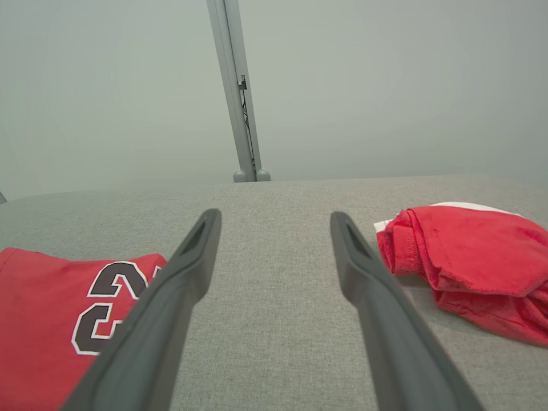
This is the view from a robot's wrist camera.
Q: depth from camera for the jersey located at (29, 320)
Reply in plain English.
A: From the viewpoint of this photo, the jersey located at (29, 320) is 246 millimeters away.
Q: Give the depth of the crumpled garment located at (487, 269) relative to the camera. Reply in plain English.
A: From the viewpoint of this photo, the crumpled garment located at (487, 269) is 213 millimeters away.
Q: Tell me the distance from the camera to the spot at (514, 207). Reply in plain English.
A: By my estimate, the spot at (514, 207) is 365 millimeters from the camera.
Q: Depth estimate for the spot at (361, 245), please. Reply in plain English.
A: The spot at (361, 245) appears at a camera distance of 88 millimeters.
